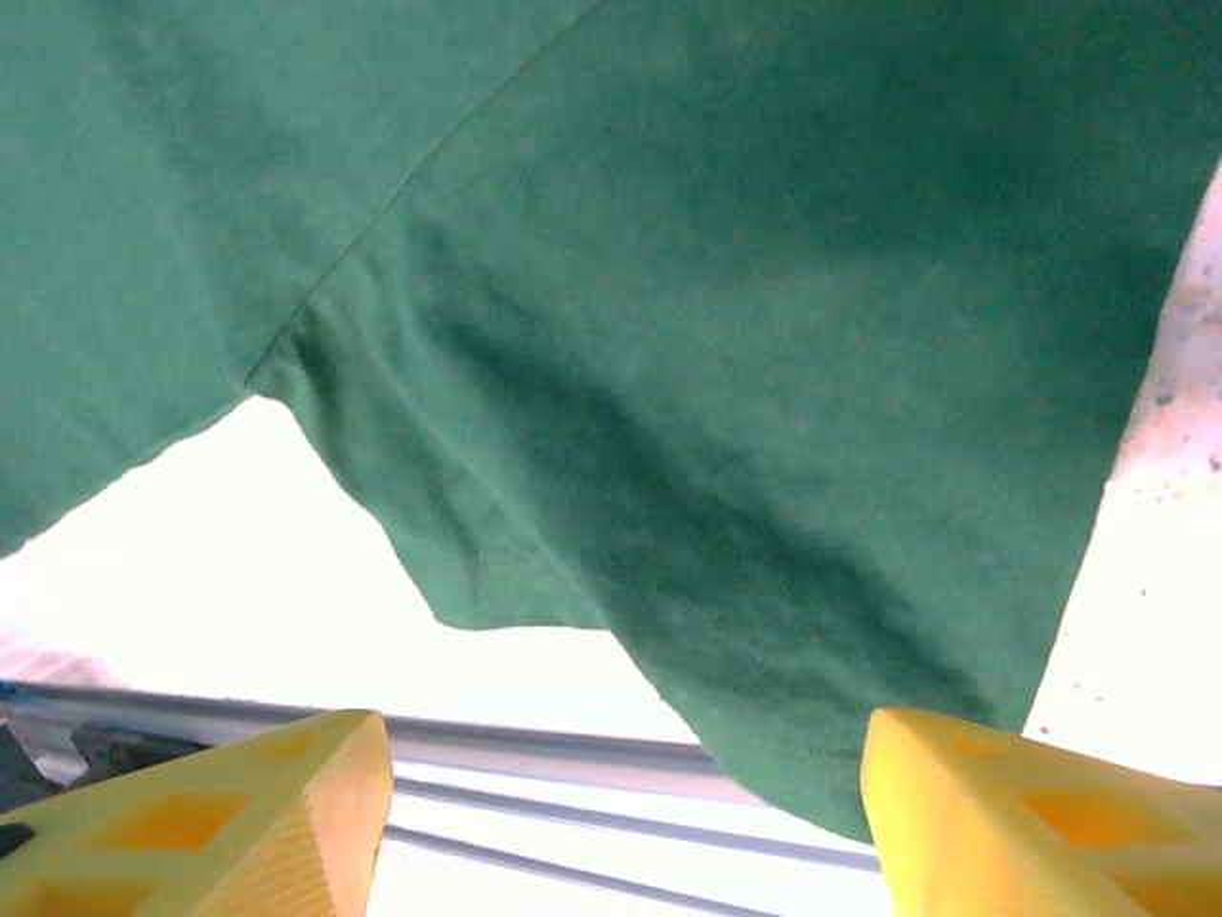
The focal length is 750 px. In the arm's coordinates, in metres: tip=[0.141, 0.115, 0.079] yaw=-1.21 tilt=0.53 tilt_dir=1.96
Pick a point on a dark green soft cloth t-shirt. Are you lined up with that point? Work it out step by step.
Dark green soft cloth t-shirt: pixel (715, 329)
Going straight down, the gripper lands at: (799, 507)
Offset right in the image ≈ -0.020 m
Offset up in the image ≈ 0.031 m
Image right, in the arm's axes = (cos(yaw), sin(yaw)) = (cos(-1.21), sin(-1.21)) = (0.353, -0.936)
Image up, in the arm's axes = (-sin(yaw), cos(yaw)) = (0.936, 0.353)
Move = offset right * image right + offset up * image up = -0.020 * (0.353, -0.936) + 0.031 * (0.936, 0.353) = (0.022, 0.030) m
Target = tip + move = (0.141, 0.115) + (0.022, 0.030) = (0.163, 0.145) m
Distance to move = sqrt(0.022^2 + 0.030^2) = 0.037 m
Lined up (within 0.02 m)? 0.037 >= 0.02, so no
